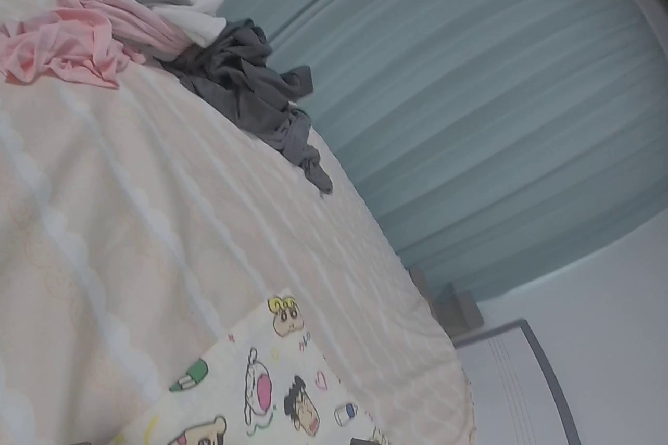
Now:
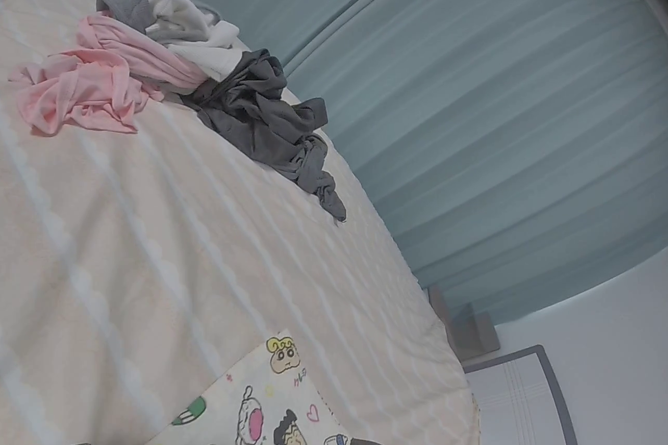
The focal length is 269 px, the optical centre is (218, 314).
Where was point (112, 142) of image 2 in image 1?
[92, 94]
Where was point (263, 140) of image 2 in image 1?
[248, 107]
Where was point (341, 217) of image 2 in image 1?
[327, 189]
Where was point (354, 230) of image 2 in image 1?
[339, 205]
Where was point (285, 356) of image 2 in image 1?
[288, 317]
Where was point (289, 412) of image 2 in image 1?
[297, 379]
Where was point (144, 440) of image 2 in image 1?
[136, 411]
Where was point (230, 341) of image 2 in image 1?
[229, 298]
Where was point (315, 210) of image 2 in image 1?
[302, 181]
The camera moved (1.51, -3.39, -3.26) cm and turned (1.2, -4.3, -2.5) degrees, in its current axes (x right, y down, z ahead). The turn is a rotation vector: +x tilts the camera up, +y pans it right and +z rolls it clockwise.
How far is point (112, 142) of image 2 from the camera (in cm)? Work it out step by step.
Same point in image 1: (92, 94)
Lens distortion: too large to triangulate
Depth: about 25.8 cm
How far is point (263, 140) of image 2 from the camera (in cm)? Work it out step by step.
Same point in image 1: (248, 107)
Lens distortion: too large to triangulate
Depth: about 41.1 cm
